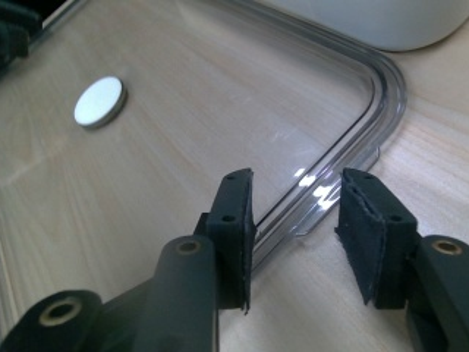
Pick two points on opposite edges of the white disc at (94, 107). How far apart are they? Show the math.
Physical span ≈ 3.6 cm
Edges: (78, 124), (121, 81)
Apparent span = √((121 - 78)² + (124 - 81)²) = 61 px
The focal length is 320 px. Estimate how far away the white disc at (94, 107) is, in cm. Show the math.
Depth = focal length · physical span / apparent span = 320 · 3.6 / 61 = 18.9 cm
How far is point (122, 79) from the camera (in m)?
0.204
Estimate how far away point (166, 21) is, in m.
0.215
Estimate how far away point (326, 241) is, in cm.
11.1
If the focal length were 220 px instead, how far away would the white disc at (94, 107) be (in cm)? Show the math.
Depth = focal length · physical span / apparent span = 220 · 3.6 / 61 = 13.0 cm
